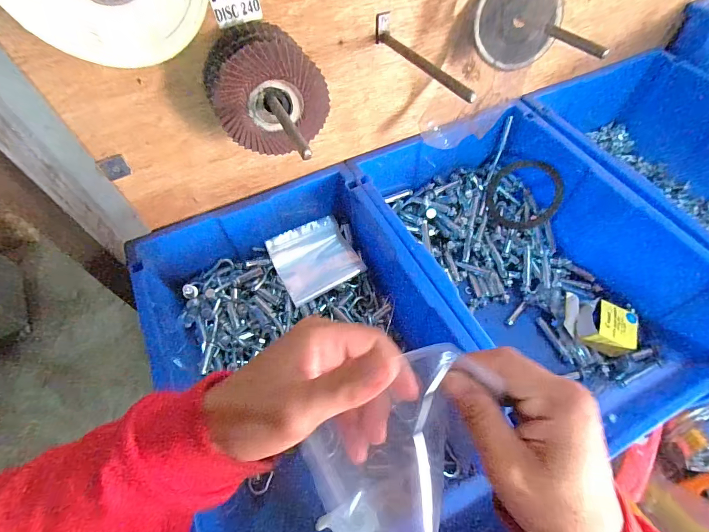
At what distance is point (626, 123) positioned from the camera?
2.203 ft

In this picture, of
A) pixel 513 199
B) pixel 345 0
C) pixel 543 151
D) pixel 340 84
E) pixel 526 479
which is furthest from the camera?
pixel 513 199

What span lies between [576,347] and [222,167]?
1.693 feet

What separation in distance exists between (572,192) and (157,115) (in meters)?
0.53

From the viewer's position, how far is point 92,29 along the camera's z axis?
0.18 meters

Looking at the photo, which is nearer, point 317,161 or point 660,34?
point 317,161

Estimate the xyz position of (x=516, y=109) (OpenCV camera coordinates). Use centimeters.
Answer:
(24.1, -23.4, 53.4)

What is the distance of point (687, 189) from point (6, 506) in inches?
36.51

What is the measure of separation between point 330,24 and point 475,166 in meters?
0.34

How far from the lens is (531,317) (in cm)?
52.3

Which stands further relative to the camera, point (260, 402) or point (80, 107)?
point (80, 107)

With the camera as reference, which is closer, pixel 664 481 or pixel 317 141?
pixel 317 141

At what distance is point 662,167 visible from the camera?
647 millimetres

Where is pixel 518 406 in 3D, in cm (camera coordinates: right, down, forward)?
(9.6, 8.2, 21.1)

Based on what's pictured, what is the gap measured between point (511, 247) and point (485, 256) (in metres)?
0.04

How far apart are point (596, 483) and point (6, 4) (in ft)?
1.23

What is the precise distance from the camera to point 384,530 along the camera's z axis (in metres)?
0.22

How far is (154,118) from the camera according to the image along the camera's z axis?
13.56 inches

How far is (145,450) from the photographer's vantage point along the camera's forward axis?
0.20 meters

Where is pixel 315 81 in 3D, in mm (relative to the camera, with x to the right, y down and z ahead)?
(-34, -163, 317)

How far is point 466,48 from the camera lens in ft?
1.40

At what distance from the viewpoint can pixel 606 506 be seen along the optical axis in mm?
195

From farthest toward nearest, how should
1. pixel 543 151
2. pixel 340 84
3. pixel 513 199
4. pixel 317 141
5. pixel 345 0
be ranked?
pixel 513 199
pixel 543 151
pixel 317 141
pixel 340 84
pixel 345 0
